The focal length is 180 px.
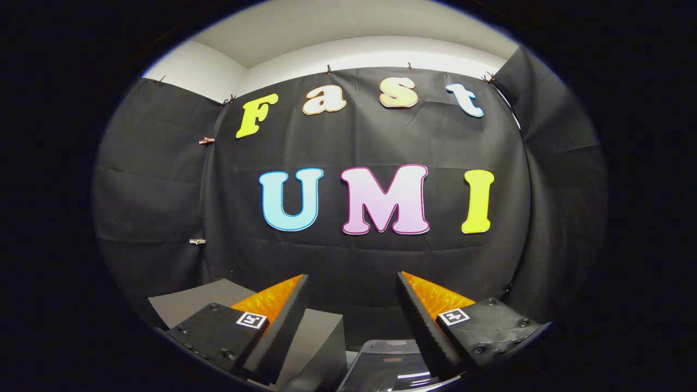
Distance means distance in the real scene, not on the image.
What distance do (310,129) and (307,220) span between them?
1.677 feet

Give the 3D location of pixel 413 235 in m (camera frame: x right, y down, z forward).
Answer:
(0.252, 0.172, 0.702)

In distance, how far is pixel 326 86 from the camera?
2.590 ft

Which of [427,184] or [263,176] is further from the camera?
[263,176]

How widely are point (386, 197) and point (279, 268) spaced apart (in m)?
0.677

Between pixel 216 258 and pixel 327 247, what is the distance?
78.9 cm

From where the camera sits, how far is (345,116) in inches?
30.14

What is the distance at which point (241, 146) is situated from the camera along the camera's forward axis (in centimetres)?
82.8

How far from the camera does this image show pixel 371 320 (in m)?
0.702

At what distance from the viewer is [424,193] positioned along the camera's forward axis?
697 millimetres

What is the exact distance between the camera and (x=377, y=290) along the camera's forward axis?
71.4 cm

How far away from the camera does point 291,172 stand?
794 millimetres

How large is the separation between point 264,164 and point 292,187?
226 mm

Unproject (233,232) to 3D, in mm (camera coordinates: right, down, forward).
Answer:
(-696, 214, 830)

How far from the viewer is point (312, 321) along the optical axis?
0.287 meters

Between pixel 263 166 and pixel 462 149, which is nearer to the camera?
pixel 462 149

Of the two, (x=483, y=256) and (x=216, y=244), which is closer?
(x=483, y=256)

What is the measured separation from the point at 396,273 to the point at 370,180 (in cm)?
48.5

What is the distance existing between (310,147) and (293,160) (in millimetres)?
107

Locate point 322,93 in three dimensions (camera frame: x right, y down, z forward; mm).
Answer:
(-176, -687, 796)

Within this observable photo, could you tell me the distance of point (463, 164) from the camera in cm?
66.6
